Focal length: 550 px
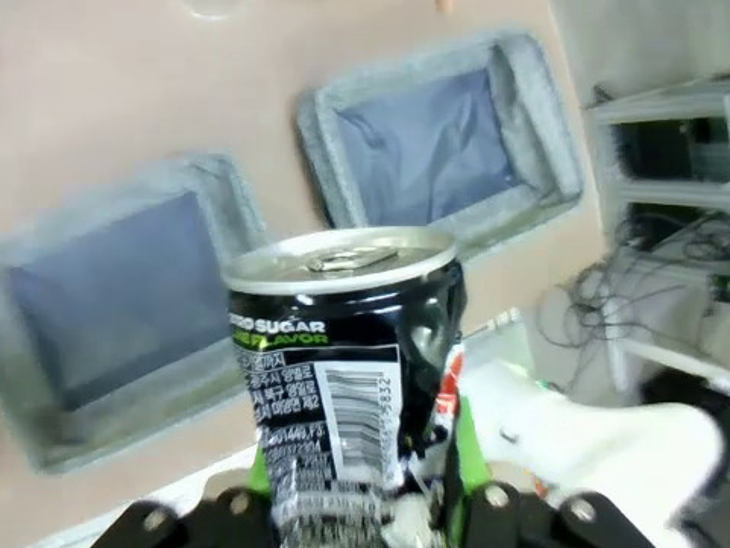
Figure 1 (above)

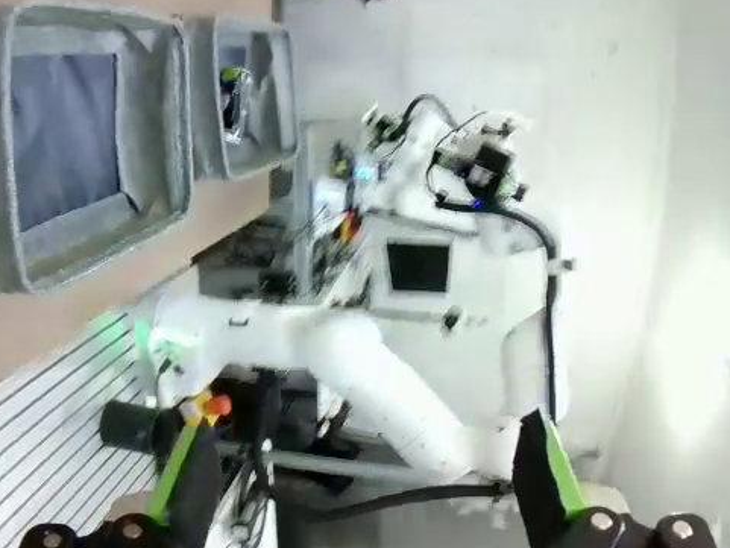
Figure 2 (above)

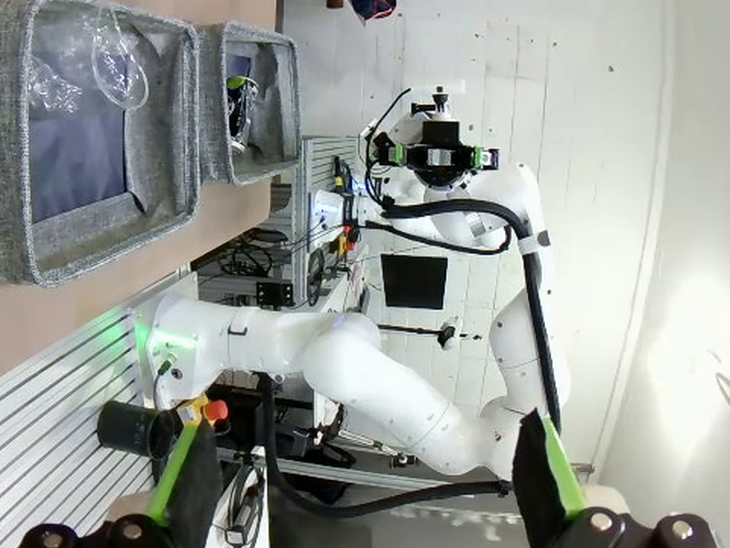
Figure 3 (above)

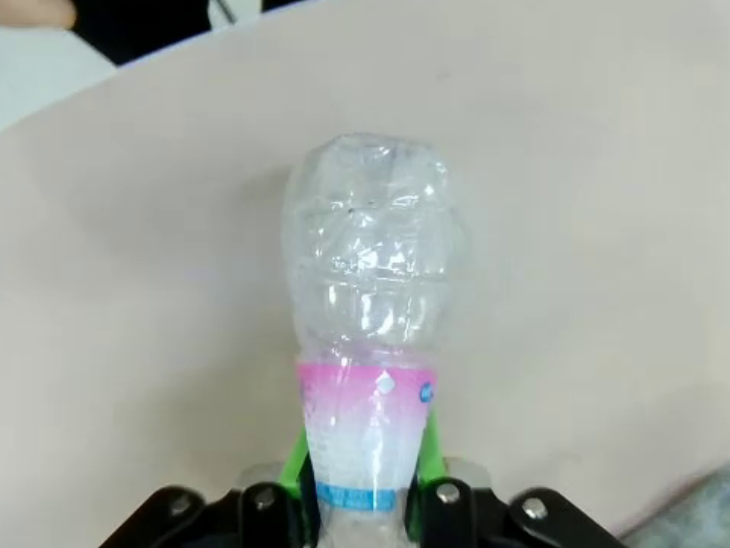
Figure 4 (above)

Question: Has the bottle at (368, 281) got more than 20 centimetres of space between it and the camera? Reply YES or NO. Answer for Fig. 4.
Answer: NO

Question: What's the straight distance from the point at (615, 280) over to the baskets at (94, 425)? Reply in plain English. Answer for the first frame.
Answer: The direct distance between the point at (615, 280) and the baskets at (94, 425) works out to 187.3 centimetres.

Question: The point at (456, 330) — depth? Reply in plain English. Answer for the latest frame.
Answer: The range from the camera to the point at (456, 330) is 22.1 centimetres.

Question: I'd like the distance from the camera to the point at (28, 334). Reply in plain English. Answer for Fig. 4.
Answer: From where the picture was taken, the point at (28, 334) is about 19.2 centimetres away.

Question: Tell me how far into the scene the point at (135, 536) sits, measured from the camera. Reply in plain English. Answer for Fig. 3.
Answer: The camera sees the point at (135, 536) at a depth of 9.5 centimetres.

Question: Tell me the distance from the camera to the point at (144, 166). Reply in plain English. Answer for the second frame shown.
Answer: The depth at the point at (144, 166) is 58.2 centimetres.

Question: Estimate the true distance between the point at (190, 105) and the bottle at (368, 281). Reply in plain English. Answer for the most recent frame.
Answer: Measured in 3D, the distance from the point at (190, 105) to the bottle at (368, 281) is 12.9 centimetres.

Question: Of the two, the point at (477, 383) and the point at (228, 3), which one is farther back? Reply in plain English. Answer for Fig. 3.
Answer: Seen from the camera, of the point at (477, 383) and the point at (228, 3) the further one is the point at (477, 383).

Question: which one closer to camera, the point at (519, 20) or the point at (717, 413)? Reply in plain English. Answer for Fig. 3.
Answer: The point at (519, 20) and the point at (717, 413) differ in depth, and the closer of them is the point at (717, 413).

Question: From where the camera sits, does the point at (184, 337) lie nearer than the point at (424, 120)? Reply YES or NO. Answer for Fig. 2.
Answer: YES

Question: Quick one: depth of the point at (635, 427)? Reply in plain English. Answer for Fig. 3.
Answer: The point at (635, 427) lies at roughly 317.6 centimetres from the camera.

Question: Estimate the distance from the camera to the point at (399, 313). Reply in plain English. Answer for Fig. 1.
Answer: The point at (399, 313) lies at roughly 9.5 centimetres from the camera.

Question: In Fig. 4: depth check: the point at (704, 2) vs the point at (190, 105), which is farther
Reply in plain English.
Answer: Of the point at (704, 2) and the point at (190, 105), the one sitting further away is the point at (704, 2).

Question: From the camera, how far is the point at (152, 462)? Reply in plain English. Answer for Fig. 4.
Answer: The point at (152, 462) has a depth from the camera of 20.3 centimetres.

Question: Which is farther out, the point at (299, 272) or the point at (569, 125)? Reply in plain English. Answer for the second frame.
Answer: In terms of distance to the camera, between the point at (299, 272) and the point at (569, 125) the larger belongs to the point at (569, 125).

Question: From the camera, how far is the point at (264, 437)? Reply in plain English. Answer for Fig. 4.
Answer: From the look of it, the point at (264, 437) is 21.1 centimetres from the camera.

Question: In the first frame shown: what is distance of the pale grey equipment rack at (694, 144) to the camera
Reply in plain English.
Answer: The camera is separated from the pale grey equipment rack at (694, 144) by 180.7 centimetres.

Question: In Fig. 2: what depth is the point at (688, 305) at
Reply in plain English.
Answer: From the lens, the point at (688, 305) is about 276.2 centimetres away.

